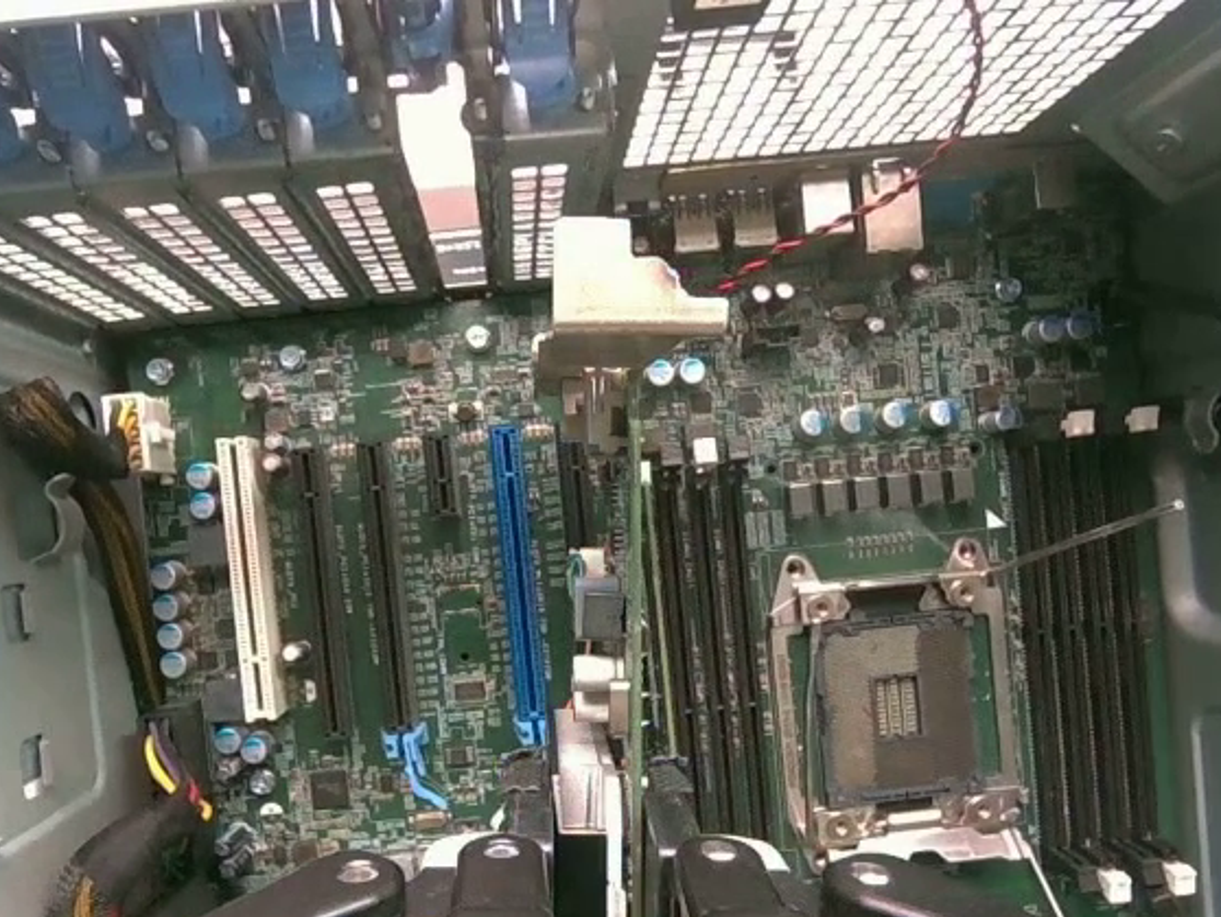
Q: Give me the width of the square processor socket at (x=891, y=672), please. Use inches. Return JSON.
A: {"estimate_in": 2}
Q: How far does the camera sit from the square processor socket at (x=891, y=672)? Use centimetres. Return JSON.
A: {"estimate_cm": 27}
